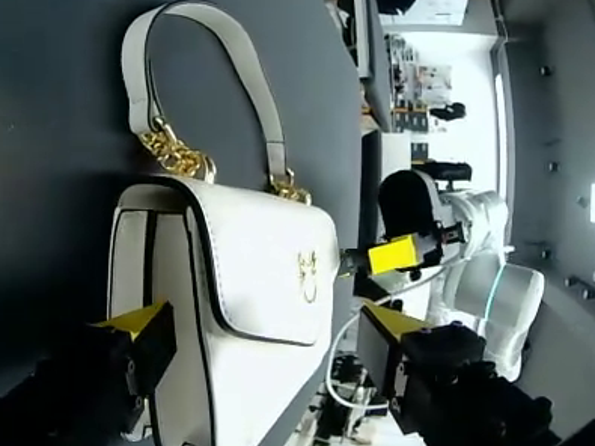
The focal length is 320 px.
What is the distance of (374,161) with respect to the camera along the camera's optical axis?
156.6 cm

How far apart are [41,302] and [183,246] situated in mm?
61

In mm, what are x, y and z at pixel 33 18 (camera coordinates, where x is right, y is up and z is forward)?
(-93, 72, 66)

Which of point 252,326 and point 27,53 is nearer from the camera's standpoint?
point 27,53

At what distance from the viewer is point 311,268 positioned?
0.701 feet

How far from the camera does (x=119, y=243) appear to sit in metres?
0.116

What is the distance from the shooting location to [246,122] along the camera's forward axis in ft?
0.754

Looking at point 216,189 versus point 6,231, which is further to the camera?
point 216,189

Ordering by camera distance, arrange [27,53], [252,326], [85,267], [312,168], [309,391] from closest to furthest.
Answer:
[27,53], [85,267], [252,326], [312,168], [309,391]

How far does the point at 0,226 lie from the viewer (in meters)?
0.071

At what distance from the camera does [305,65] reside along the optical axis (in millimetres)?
354

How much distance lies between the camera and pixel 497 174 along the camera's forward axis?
4.241 m

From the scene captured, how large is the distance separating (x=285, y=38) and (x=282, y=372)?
0.302 meters

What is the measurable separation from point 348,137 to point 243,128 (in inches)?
18.11

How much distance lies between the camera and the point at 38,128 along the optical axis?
0.082 meters

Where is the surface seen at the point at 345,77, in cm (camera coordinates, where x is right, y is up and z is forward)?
(10.6, 29.8, 60.9)

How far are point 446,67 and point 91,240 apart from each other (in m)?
5.199

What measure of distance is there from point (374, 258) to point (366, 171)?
1.381 m

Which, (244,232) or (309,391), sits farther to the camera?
(309,391)

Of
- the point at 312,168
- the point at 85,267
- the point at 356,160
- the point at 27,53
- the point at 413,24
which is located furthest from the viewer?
the point at 413,24

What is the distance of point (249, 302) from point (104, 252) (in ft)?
0.217

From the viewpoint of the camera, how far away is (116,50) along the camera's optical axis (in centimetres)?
10.9

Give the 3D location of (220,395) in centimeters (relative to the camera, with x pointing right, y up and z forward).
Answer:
(-2.8, -6.9, 11.1)
